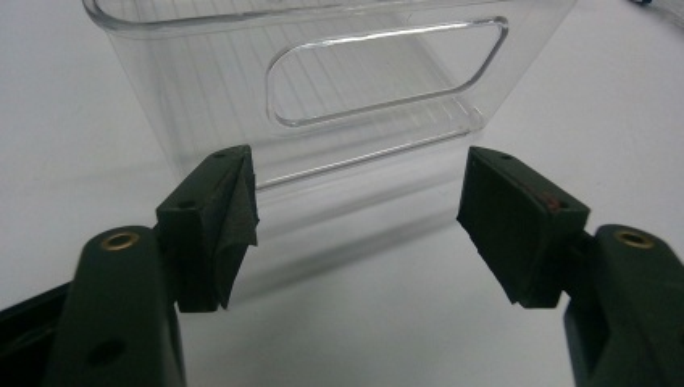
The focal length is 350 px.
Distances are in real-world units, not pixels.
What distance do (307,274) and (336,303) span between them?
16 millimetres

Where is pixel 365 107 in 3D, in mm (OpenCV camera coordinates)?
(12, -44, 177)

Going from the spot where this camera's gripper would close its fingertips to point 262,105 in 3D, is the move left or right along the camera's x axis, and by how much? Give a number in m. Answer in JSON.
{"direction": "left", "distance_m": 0.030}

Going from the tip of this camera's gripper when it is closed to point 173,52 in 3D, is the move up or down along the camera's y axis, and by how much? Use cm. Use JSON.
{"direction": "up", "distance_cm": 2.8}

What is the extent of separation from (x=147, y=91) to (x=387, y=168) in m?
0.107

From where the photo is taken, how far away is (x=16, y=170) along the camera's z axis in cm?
13.8

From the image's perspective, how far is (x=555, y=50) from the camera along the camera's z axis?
239mm

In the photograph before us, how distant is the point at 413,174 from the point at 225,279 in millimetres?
107

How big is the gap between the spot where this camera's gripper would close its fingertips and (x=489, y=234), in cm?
4.1

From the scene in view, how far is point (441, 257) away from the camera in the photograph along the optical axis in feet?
0.490

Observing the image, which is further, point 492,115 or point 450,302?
point 492,115

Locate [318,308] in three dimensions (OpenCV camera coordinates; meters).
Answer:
(-0.009, 0.043, 0.131)

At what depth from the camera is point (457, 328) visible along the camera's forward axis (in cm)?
13.6

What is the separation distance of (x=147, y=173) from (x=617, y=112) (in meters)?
0.265

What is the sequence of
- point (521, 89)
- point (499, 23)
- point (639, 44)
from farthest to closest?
point (639, 44) → point (521, 89) → point (499, 23)

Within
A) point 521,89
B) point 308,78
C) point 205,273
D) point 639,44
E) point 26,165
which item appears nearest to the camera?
point 205,273

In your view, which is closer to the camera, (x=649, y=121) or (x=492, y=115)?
(x=492, y=115)

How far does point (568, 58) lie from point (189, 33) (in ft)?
0.836

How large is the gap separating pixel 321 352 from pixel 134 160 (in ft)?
0.362

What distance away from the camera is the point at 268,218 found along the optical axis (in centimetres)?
14.6

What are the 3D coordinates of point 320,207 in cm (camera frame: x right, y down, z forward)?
(-1.0, 0.6, 15.2)

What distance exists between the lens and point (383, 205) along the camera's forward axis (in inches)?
6.20

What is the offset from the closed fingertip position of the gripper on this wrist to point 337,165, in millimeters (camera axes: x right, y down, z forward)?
(-7, -9, 55)

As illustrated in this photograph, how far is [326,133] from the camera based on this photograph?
17.0 cm

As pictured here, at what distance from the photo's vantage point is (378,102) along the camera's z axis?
0.611 ft

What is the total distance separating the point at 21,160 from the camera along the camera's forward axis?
0.461 ft

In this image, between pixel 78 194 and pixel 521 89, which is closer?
pixel 78 194
